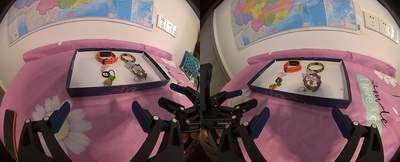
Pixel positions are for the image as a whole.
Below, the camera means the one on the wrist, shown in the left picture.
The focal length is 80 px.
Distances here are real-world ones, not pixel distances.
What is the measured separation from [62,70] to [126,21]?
35.1cm

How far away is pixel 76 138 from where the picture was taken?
0.318ft

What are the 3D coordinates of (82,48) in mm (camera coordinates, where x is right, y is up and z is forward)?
(-82, 148, 322)

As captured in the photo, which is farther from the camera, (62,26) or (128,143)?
(62,26)

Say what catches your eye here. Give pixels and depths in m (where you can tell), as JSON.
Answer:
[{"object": "purple beaded bracelet", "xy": [140, 72]}, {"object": "small silver ring", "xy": [136, 79]}, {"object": "small pink charm", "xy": [105, 67], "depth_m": 0.225}, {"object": "orange watch", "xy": [106, 57]}, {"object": "tortoiseshell bangle", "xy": [128, 57]}, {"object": "cord", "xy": [114, 73]}]

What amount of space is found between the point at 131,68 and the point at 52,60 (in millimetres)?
290

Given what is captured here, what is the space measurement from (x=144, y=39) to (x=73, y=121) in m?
0.482

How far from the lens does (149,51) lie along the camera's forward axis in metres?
0.363

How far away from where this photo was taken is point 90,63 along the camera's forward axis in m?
0.242

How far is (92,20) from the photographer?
0.844 ft

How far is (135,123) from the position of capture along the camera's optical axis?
0.395ft

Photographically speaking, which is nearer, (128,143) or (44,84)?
(128,143)

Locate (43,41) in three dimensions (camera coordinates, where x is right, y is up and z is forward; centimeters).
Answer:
(-29.3, 20.0, 27.4)

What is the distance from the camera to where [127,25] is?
28.5 cm

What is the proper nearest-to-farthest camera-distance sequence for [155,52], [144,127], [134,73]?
[144,127] → [134,73] → [155,52]

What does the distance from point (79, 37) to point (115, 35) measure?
173 mm

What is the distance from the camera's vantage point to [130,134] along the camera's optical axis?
0.347ft

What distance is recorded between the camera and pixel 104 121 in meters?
0.124
